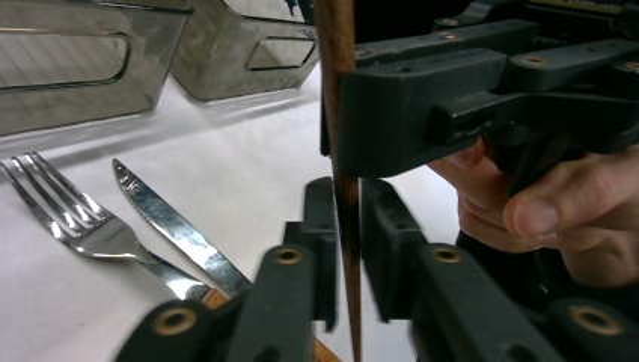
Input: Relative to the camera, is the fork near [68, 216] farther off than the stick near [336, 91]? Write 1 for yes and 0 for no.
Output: 1
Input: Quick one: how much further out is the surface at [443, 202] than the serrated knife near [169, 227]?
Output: 0.21 m
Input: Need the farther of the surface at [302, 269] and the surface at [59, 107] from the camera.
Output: the surface at [59, 107]
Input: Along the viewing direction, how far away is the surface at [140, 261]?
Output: 0.16 m
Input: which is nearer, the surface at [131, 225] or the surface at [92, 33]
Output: the surface at [92, 33]
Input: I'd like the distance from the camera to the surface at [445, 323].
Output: 0.06 m
